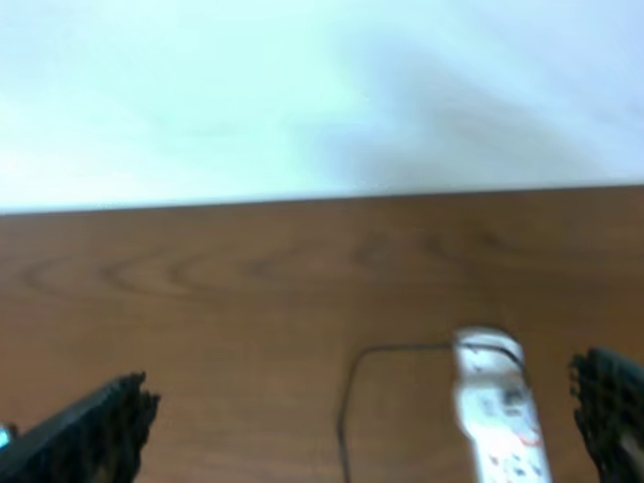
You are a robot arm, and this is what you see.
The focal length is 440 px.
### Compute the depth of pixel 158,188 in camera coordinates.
607 millimetres, roughly.

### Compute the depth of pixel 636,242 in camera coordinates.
535 millimetres, roughly.

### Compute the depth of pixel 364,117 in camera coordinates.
486 millimetres, roughly.

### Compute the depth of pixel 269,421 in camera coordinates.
480 millimetres, roughly.

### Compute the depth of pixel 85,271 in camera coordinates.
597 millimetres, roughly.

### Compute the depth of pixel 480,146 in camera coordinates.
522 millimetres, roughly.

